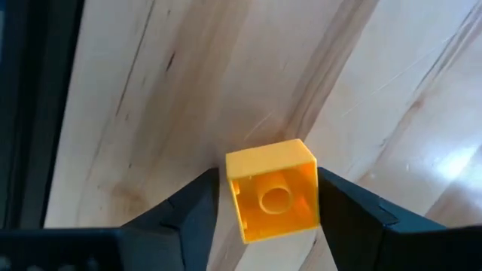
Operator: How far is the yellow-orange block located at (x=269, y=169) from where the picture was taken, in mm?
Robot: around 86 mm
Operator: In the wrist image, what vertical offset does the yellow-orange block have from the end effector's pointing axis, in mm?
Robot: 14 mm up
